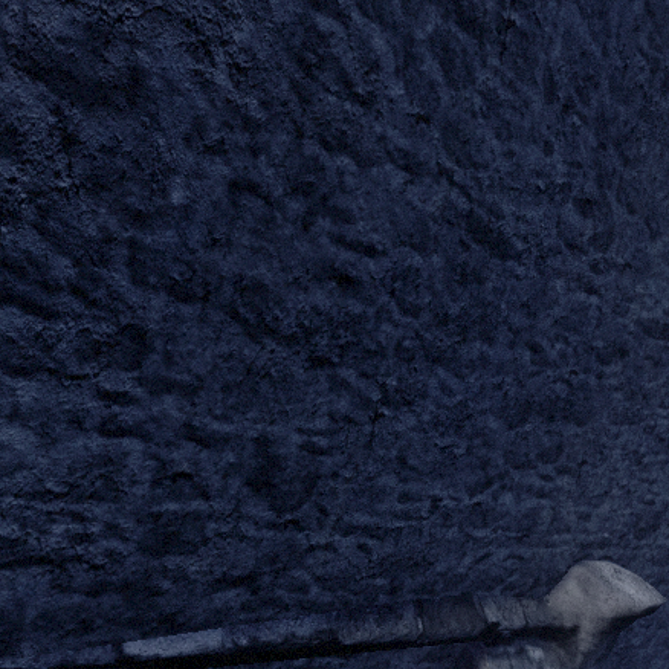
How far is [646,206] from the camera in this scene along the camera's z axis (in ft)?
10.6

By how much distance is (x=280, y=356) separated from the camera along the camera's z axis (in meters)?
2.06

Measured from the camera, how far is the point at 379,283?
2.27 meters

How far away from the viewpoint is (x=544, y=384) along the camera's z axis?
3.09 meters

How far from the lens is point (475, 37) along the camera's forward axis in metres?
2.33

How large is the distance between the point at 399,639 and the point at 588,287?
2.41 metres

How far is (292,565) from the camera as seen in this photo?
2.29m

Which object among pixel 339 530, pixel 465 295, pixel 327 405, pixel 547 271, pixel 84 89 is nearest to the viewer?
pixel 84 89

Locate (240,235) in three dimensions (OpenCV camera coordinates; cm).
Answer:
(-36, -36, 189)

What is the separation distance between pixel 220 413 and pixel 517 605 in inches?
107

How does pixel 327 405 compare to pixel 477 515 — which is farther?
pixel 477 515

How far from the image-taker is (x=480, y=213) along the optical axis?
2531 mm

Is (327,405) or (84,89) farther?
(327,405)

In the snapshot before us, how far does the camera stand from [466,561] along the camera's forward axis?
9.93ft

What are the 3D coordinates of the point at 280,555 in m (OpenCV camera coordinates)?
(-0.26, 1.07, 2.24)

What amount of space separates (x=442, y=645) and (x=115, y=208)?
10.5 ft

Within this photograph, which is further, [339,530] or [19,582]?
[339,530]

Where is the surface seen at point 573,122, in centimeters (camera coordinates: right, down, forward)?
(127, -111, 278)

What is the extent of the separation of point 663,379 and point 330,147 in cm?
310

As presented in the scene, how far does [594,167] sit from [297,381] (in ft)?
7.12

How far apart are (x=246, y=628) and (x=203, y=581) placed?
386mm

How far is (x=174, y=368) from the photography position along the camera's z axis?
5.99ft

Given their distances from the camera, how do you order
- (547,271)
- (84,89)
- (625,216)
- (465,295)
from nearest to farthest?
(84,89) < (465,295) < (547,271) < (625,216)
